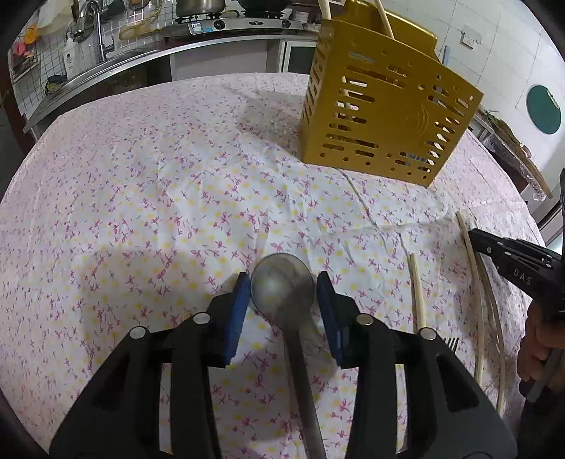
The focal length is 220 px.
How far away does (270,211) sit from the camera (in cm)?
15.7

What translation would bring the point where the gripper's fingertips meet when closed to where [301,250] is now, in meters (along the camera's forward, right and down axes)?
(0.012, 0.013, -0.019)

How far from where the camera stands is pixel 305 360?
0.11m

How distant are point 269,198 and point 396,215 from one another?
0.11 metres

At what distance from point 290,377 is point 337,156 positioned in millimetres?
178

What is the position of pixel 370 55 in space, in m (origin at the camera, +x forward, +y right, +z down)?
(0.108, 0.061, -0.119)

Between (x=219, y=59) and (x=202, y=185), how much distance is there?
38.46 inches

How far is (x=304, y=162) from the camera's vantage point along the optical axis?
7.70 inches

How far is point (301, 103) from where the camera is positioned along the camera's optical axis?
0.882ft

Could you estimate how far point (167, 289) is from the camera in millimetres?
115

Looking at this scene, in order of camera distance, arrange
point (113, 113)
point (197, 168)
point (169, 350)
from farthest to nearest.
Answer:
point (113, 113), point (197, 168), point (169, 350)

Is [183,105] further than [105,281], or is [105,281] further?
[183,105]

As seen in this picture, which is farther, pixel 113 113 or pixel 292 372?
pixel 113 113

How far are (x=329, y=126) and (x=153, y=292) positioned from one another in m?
0.18

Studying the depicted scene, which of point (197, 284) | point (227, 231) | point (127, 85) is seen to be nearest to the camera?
point (197, 284)

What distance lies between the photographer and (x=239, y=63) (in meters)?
0.86

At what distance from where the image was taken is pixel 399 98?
0.13 m

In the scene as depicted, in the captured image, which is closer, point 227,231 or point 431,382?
point 431,382

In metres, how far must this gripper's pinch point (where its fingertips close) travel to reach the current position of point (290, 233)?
0.04

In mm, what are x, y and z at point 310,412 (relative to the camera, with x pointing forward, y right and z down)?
(84, 15, 100)

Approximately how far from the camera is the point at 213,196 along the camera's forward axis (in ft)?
0.51

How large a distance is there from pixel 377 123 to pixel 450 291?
155mm

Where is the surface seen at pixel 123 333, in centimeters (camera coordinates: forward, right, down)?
(9.4, -9.6, 6.5)

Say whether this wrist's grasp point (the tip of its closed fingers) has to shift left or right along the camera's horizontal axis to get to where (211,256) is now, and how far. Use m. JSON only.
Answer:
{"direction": "left", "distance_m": 0.044}

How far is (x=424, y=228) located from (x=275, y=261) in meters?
0.14

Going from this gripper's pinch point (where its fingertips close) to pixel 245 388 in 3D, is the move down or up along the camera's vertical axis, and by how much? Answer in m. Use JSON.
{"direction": "down", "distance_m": 0.053}

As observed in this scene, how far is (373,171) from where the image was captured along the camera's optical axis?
0.656 ft
